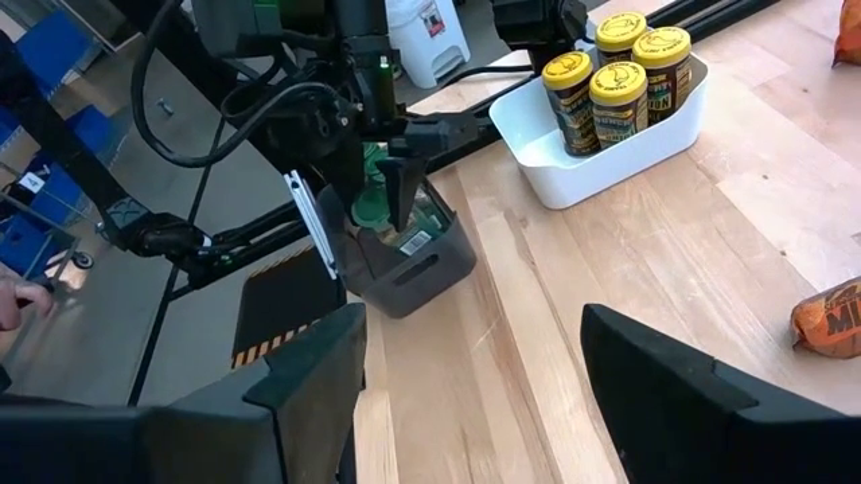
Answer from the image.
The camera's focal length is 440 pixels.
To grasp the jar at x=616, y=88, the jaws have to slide right.
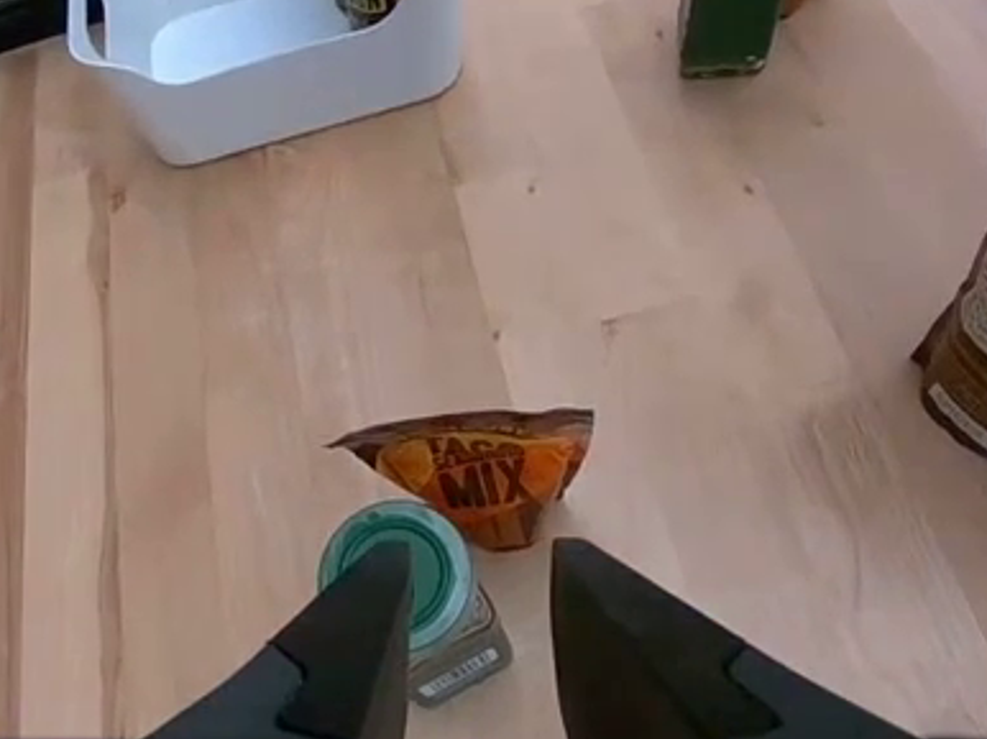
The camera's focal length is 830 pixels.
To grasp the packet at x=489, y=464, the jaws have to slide right.
